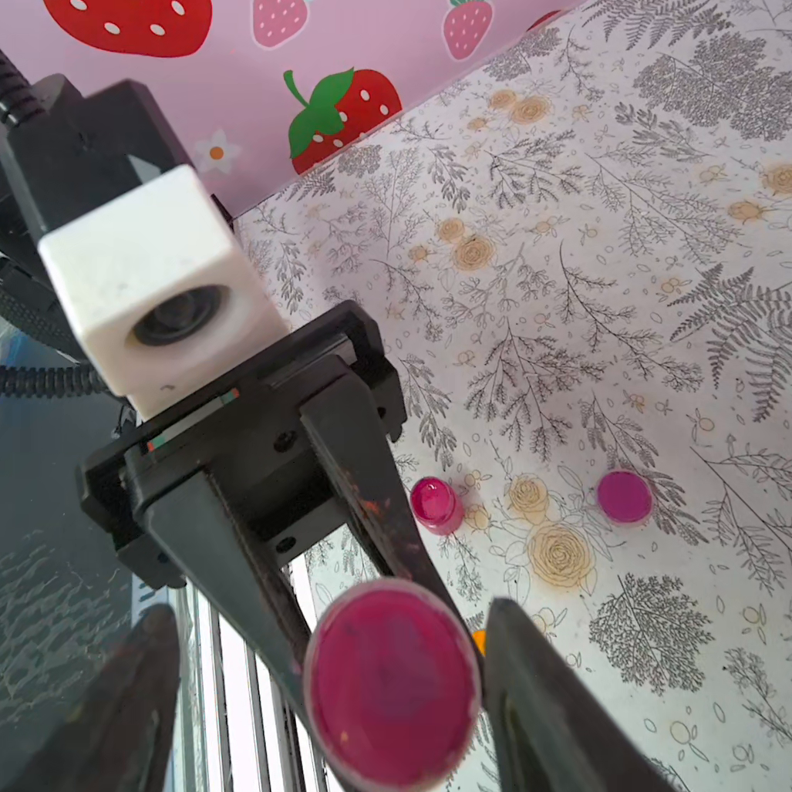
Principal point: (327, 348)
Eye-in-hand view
If the camera's axes are x right, y down, z forward, what are the coordinates of the paint jar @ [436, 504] relative to the camera, in inches? (3.0, 4.3, 14.4)
